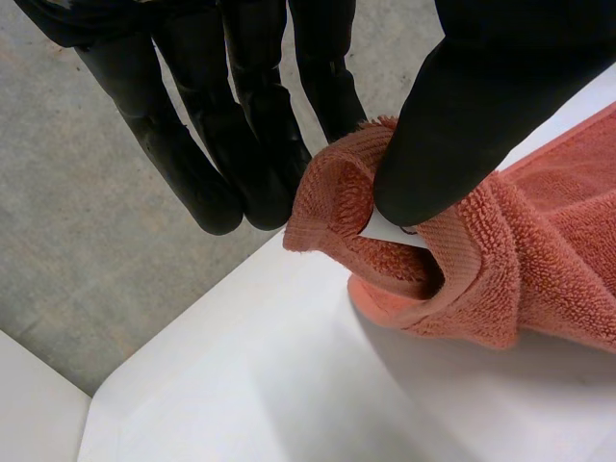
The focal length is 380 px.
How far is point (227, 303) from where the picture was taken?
0.546 metres

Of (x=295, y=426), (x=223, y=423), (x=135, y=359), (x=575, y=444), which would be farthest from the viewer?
(x=135, y=359)

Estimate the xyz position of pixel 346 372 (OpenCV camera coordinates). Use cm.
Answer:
(3.1, 11.5, 31.1)

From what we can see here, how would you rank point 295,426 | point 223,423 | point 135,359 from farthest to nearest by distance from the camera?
point 135,359 → point 223,423 → point 295,426

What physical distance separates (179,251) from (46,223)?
0.187 metres

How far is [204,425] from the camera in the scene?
1.190 feet

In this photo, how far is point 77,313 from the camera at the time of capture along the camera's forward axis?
570mm

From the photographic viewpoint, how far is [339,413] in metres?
0.284

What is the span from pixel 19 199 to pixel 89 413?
1.036ft

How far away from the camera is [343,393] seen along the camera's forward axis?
0.298m

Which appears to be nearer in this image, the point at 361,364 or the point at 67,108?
the point at 361,364

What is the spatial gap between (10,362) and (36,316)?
0.244 feet

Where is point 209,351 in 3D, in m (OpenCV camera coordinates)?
(-0.124, 0.146, 0.469)

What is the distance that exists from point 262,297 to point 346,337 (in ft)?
0.590

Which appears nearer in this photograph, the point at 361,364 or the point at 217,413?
the point at 361,364

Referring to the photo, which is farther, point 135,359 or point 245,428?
point 135,359

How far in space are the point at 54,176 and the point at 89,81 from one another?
143 millimetres

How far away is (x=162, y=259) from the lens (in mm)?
604

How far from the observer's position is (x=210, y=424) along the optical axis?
35.9 centimetres

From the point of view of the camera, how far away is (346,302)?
0.385 m

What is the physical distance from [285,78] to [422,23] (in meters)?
0.304

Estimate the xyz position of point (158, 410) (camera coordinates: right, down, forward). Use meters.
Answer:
(-0.173, 0.203, 0.432)

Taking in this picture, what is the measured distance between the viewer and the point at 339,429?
27.3 centimetres
